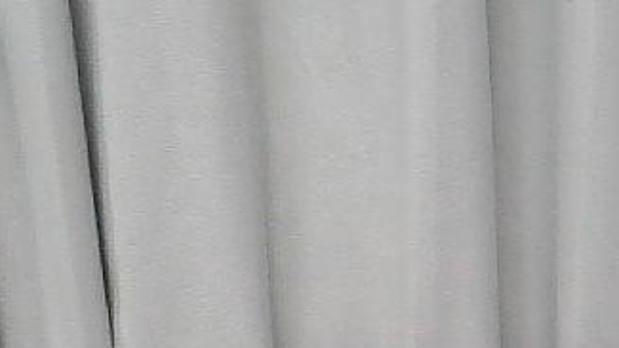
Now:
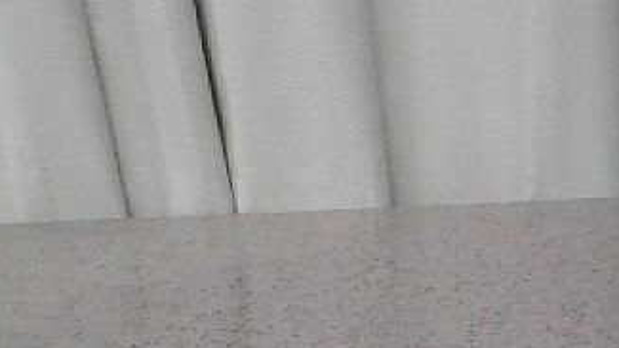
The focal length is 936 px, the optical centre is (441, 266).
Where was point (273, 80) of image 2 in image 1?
[165, 261]
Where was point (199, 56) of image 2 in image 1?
[92, 234]
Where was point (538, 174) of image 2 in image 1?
out of view
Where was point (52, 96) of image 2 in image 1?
out of view
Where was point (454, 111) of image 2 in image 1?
[341, 293]
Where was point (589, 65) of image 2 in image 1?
[468, 261]
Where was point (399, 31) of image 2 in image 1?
[291, 217]
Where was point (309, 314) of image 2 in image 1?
out of view
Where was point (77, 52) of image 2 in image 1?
out of view
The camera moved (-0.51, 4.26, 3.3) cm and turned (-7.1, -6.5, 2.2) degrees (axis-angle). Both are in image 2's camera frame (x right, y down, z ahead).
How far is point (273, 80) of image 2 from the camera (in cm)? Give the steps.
Match in image 1: (165, 261)
Lens distortion: small
Corrected for the turn = (165, 261) rotated by (7.1, 6.5, -2.2) degrees = (273, 154)
Disparity in y = 154 − 80 = 74 px
Pixels from centre = 154 − 266 = -112 px
Depth = (focal length × move down − pixels from centre × move ahead) ÷ disparity = (936 × 4.26 − (-112) × 3.3) ÷ 74 = (3987.36 − (-369.6)) ÷ 74 = 4356.96 ÷ 74 = 58.9 cm
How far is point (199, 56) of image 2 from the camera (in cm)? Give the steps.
Match in image 1: (92, 234)
Lens distortion: small
Corrected for the turn = (92, 234) rotated by (7.1, 6.5, -2.2) degrees = (202, 131)
Disparity in y = 131 − 56 = 75 px
Pixels from centre = 131 − 266 = -135 px
Depth = (focal length × move down − pixels from centre × move ahead) ÷ disparity = (936 × 4.26 − (-135) × 3.3) ÷ 75 = (3987.36 − (-445.5)) ÷ 75 = 4432.86 ÷ 75 = 59.1 cm
